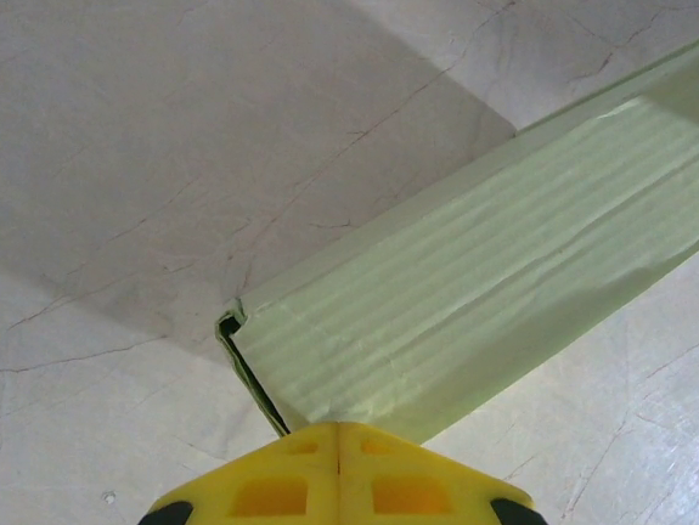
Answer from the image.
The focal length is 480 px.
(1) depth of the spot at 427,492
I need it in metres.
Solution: It's roughly 0.071 metres from the lens.
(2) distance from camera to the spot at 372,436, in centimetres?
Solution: Roughly 8.2 centimetres from the viewpoint.
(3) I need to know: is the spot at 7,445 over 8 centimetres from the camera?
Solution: yes
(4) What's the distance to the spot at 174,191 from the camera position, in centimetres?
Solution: That's 18.3 centimetres.
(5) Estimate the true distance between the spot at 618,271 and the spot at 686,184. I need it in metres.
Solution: ~0.028 metres
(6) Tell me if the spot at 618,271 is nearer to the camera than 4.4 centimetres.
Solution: no
